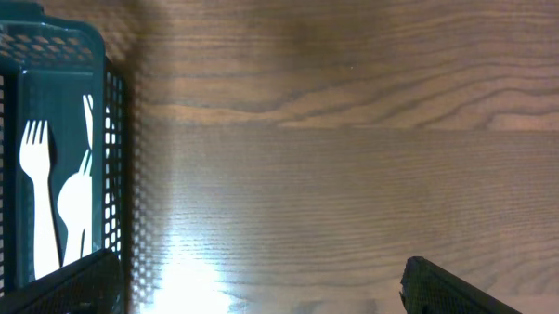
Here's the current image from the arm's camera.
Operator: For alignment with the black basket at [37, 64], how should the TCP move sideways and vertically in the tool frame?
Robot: Roughly 20.3 cm left and 4.2 cm up.
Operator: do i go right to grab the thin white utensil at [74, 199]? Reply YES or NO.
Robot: NO
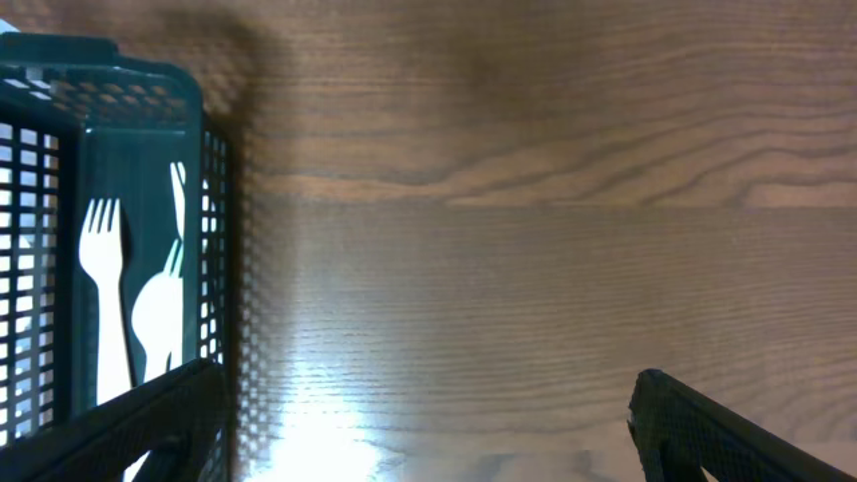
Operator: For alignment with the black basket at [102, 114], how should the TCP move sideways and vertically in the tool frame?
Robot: Roughly 20.1 cm left and 3.1 cm up.
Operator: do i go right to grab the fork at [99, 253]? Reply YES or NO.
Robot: NO
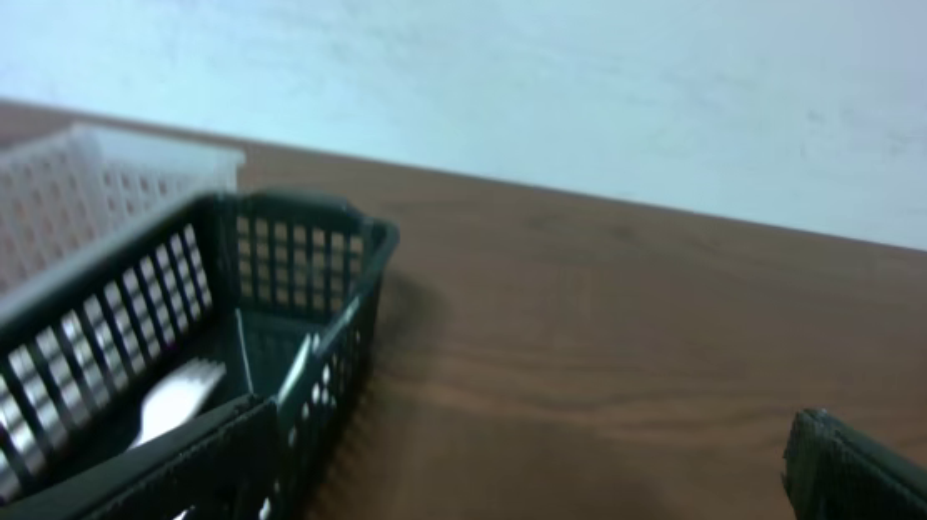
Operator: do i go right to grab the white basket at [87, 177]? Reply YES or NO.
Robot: NO
